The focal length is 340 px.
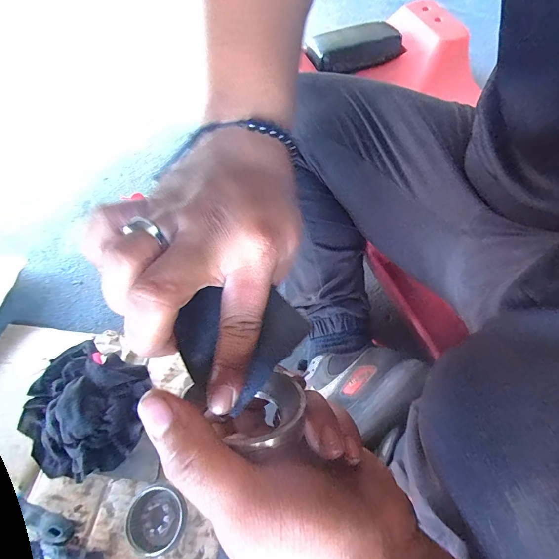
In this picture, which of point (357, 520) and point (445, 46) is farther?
point (445, 46)

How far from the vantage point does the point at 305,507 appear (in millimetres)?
126

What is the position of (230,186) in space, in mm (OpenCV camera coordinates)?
(-26, -49, 180)

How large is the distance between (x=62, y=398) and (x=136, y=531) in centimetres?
20.7

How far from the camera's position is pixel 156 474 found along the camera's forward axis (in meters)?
0.461

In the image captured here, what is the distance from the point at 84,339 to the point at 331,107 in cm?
52.4

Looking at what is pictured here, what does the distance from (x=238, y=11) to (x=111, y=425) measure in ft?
1.674

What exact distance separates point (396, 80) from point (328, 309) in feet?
2.055

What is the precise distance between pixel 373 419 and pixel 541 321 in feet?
1.094

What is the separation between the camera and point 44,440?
0.483 metres

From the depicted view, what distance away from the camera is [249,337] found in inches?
6.95

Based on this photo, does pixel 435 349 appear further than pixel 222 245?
Yes

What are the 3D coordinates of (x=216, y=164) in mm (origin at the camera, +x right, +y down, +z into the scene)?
(-36, -66, 194)

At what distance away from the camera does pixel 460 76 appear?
73.9cm

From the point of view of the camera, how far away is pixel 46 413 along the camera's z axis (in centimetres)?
48.9

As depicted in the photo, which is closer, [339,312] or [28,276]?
[339,312]

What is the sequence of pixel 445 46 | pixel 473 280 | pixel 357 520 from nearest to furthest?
pixel 357 520 < pixel 473 280 < pixel 445 46

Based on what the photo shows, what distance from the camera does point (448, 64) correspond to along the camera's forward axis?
0.753 metres

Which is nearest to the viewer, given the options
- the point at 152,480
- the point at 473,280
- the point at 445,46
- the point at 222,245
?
the point at 222,245

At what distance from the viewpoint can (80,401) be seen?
48.4 cm

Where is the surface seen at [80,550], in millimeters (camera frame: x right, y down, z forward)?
(-247, 337, 421)

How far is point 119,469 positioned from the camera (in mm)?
464

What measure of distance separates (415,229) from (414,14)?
69.4 centimetres
